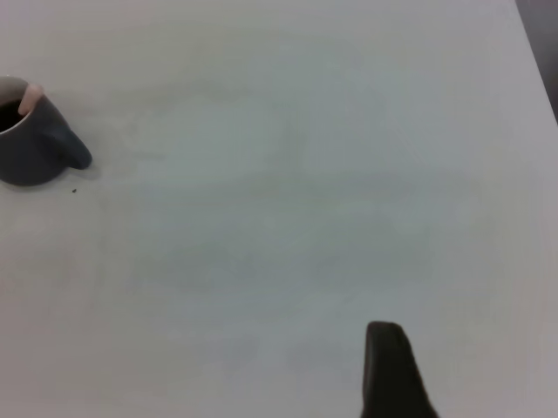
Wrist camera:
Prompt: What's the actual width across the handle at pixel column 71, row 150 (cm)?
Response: 2.4

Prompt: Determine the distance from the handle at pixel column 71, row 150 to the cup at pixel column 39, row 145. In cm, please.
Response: 2.6

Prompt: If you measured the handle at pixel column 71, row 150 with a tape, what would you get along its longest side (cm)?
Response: 4.7

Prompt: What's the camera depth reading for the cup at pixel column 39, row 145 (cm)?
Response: 47.2

